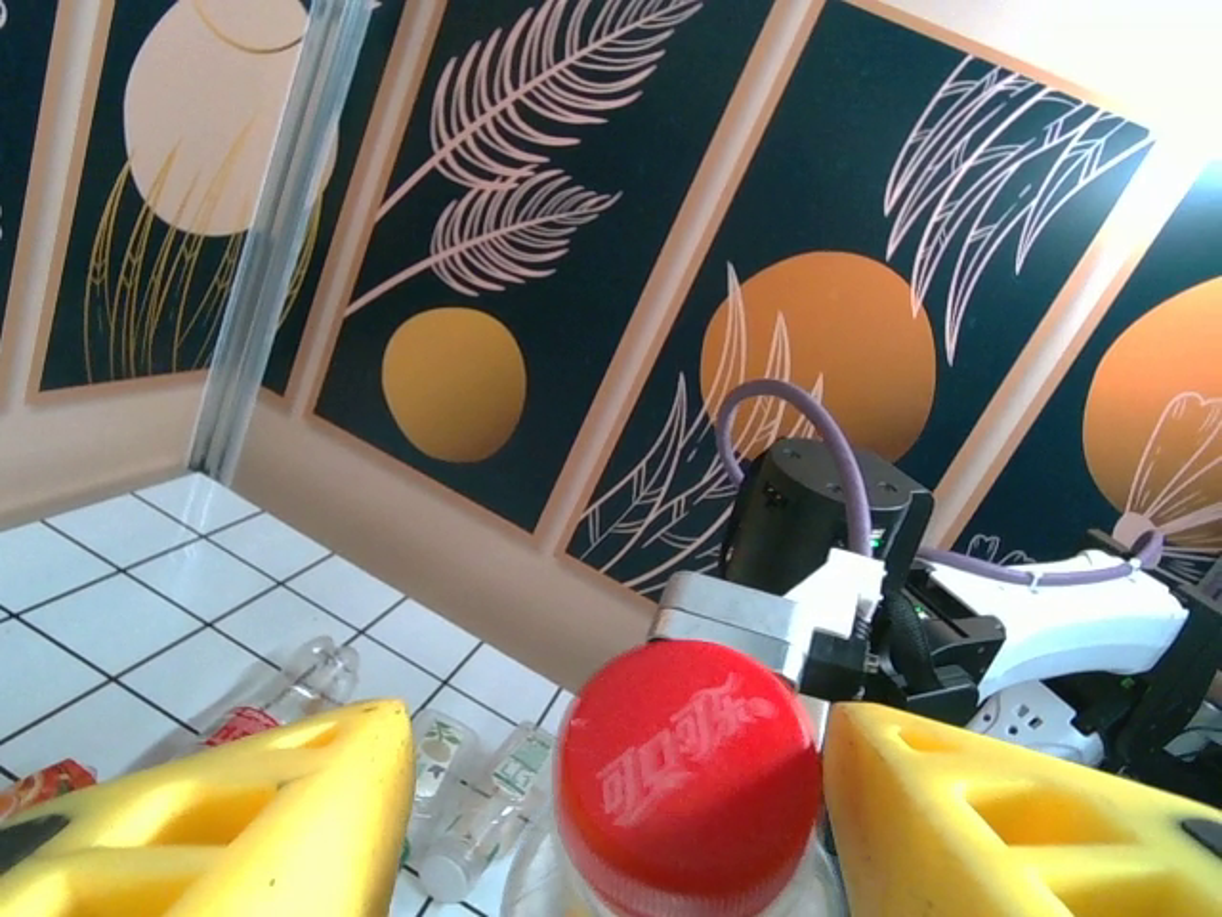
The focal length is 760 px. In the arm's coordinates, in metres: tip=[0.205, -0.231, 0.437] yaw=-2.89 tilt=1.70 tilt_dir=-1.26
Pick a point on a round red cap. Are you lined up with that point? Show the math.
Round red cap: pixel (688, 784)
Going straight down, the gripper lands at: (618, 737)
Offset right in the image ≈ 0.007 m
Offset up in the image ≈ -0.009 m
Image right, in the arm's axes = (cos(yaw), sin(yaw)) = (cos(-2.89), sin(-2.89)) = (-0.969, -0.249)
Image up, in the arm's axes = (-sin(yaw), cos(yaw)) = (0.249, -0.969)
Move = offset right · image right + offset up · image up = 0.007 · (-0.969, -0.249) + (-0.009) · (0.249, -0.969) = (-0.009, 0.007) m
Target = tip + move = (0.205, -0.231) + (-0.009, 0.007) = (0.196, -0.224) m
Length of the move = √((-0.009)² + 0.007²) = 0.011 m
Lined up (within 0.02 m)? 0.011 < 0.02, so yes
